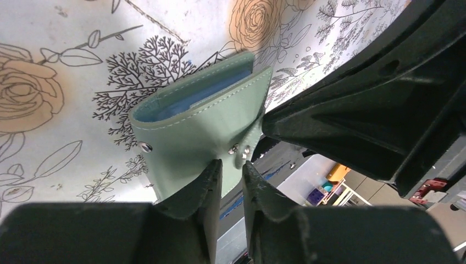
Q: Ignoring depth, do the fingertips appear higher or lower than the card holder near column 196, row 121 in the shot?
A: lower
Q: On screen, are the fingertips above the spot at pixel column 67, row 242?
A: yes
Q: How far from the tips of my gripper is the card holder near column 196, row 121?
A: 5.1 cm
